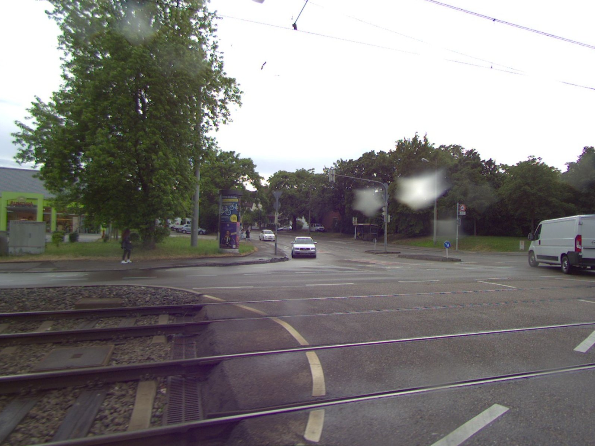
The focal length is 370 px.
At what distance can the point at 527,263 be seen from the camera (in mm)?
17922

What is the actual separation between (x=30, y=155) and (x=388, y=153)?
177 feet

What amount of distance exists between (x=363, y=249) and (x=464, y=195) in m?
17.5

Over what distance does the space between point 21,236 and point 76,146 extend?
513 cm

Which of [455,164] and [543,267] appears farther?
[455,164]

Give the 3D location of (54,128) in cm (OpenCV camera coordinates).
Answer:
(-1047, -392, 1594)

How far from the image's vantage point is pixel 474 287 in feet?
31.7

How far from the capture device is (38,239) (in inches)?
710

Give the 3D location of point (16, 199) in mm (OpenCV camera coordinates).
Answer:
(-34672, -2745, 45592)

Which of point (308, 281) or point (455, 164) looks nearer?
point (308, 281)

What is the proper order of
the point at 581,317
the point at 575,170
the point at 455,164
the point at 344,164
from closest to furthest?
1. the point at 581,317
2. the point at 575,170
3. the point at 455,164
4. the point at 344,164

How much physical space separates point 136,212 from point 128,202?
834mm

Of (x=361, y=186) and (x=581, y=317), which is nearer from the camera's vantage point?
(x=581, y=317)

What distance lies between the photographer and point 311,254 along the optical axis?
85.9 ft

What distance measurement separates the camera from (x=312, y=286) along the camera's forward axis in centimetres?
932

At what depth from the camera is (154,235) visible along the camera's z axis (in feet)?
66.8

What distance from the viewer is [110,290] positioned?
8.07 m

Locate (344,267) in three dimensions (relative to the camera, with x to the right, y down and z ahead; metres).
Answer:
(1.95, 1.76, 15.15)

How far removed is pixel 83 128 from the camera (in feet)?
54.2

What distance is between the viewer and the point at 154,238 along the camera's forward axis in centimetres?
2045

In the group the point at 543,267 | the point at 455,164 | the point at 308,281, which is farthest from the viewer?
the point at 455,164

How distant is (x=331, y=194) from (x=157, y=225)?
48.7 m

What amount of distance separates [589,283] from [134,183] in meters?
19.3
